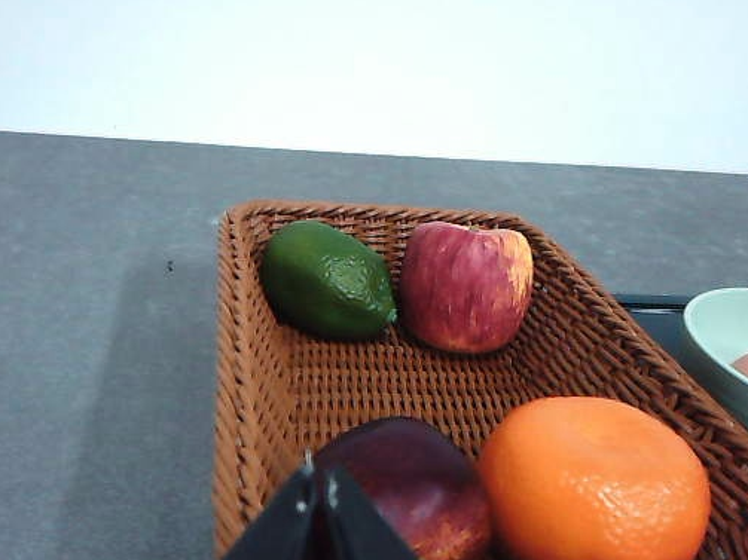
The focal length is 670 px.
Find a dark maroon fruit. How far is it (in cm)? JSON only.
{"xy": [417, 487], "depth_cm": 20.5}
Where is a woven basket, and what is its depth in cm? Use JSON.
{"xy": [278, 401], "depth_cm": 29.8}
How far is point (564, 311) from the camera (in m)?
0.36
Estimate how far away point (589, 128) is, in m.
0.75
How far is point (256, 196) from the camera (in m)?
0.59
